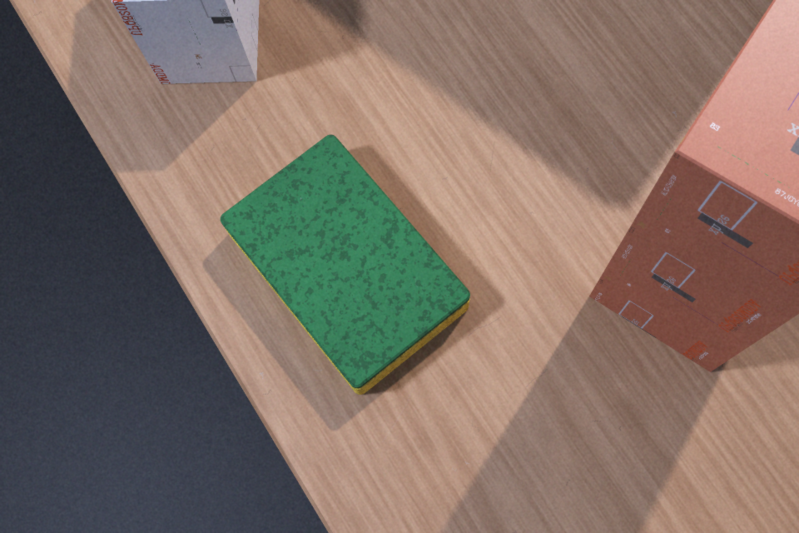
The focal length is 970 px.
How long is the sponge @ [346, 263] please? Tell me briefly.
Measured along its longest side, the sponge @ [346, 263] is about 11.5 cm.
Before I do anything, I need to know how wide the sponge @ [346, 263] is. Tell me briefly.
Measured across, the sponge @ [346, 263] comes to 7.3 cm.
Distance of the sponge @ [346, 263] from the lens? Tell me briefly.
The z-distance from the camera to the sponge @ [346, 263] is 48.4 cm.
